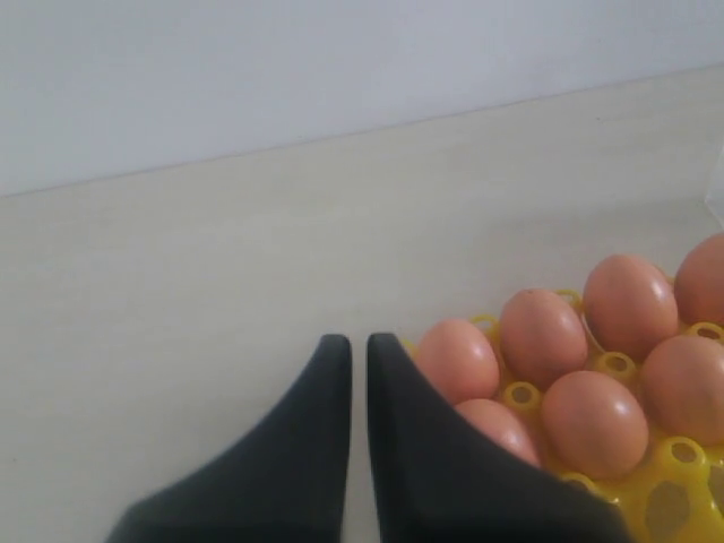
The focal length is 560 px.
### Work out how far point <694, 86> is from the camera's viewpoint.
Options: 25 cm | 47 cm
47 cm

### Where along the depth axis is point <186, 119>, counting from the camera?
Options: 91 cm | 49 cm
49 cm

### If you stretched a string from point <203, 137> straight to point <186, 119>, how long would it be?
2 cm

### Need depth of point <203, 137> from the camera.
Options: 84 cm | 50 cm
50 cm

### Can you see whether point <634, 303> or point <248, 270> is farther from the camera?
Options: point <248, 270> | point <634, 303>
point <248, 270>

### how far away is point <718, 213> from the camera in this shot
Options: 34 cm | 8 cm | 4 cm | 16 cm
34 cm

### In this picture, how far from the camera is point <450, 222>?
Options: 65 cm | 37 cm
37 cm

